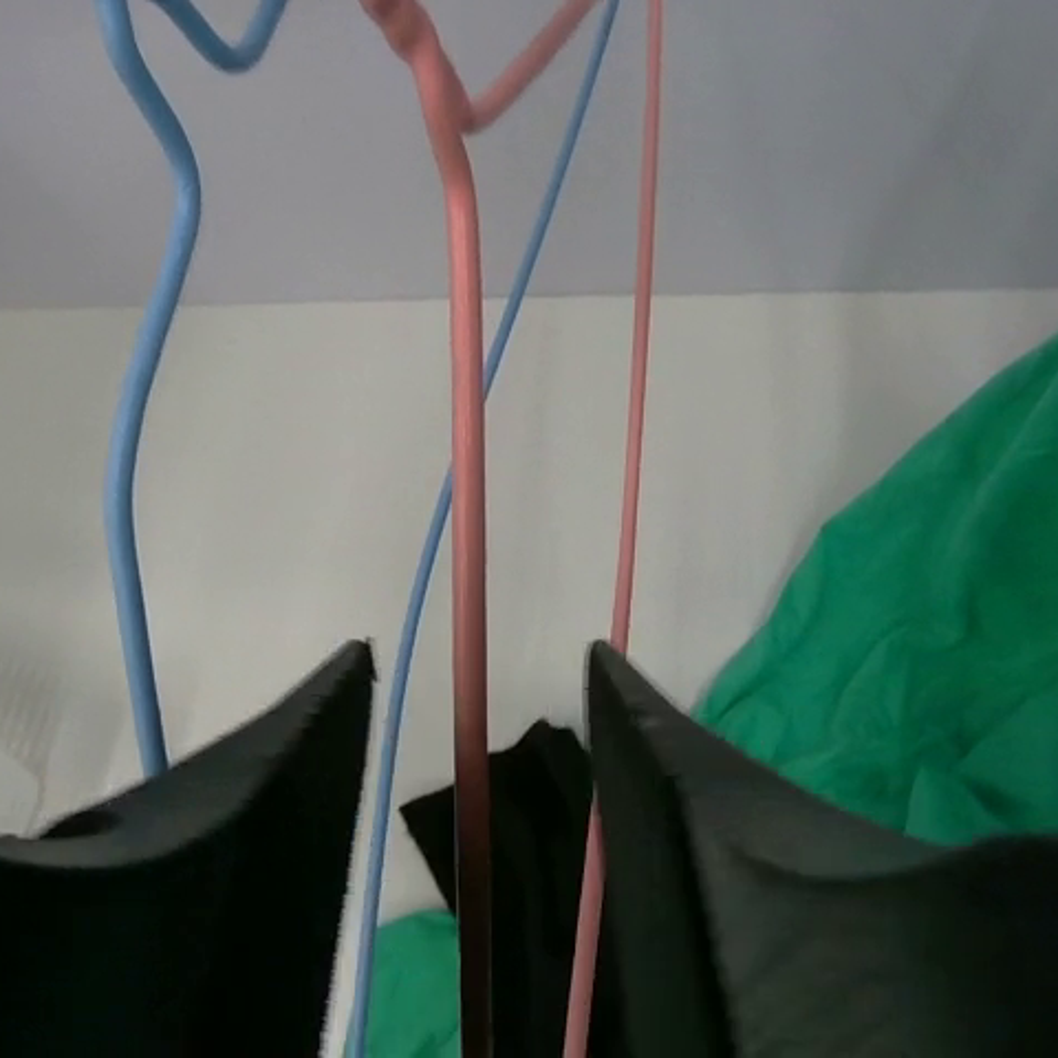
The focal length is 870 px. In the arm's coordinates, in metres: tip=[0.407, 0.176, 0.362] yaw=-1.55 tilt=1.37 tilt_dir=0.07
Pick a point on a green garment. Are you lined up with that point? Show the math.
Green garment: pixel (973, 666)
Spot straight below the gripper: (624, 885)
Offset right in the image ~ 0.182 m
Offset up in the image ~ 0.093 m
Image right, in the arm's axes = (cos(yaw), sin(yaw)) = (cos(-1.55), sin(-1.55)) = (0.021, -1.000)
Image up, in the arm's axes = (-sin(yaw), cos(yaw)) = (1.000, 0.021)
Move = offset right * image right + offset up * image up = 0.182 * (0.021, -1.000) + 0.093 * (1.000, 0.021) = (0.097, -0.180) m
New position = tip + move = (0.407, 0.176) + (0.097, -0.180) = (0.504, -0.004) m
Length of the move = sqrt(0.097**2 + (-0.180)**2) = 0.204 m
Lined up (within 0.02 m)? 0.204 >= 0.02, so no
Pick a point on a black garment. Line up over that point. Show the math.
Black garment: pixel (543, 787)
Spot straight below the gripper: (624, 885)
Offset right in the image ~ -0.032 m
Offset up in the image ~ 0.039 m
Image right, in the arm's axes = (cos(yaw), sin(yaw)) = (cos(-1.55), sin(-1.55)) = (0.021, -1.000)
Image up, in the arm's axes = (-sin(yaw), cos(yaw)) = (1.000, 0.021)
Move = offset right * image right + offset up * image up = -0.032 * (0.021, -1.000) + 0.039 * (1.000, 0.021) = (0.038, 0.033) m
New position = tip + move = (0.407, 0.176) + (0.038, 0.033) = (0.445, 0.209) m
Length of the move = sqrt(0.038**2 + 0.033**2) = 0.050 m
Lined up to begin with (within 0.02 m)? 0.050 >= 0.02, so no
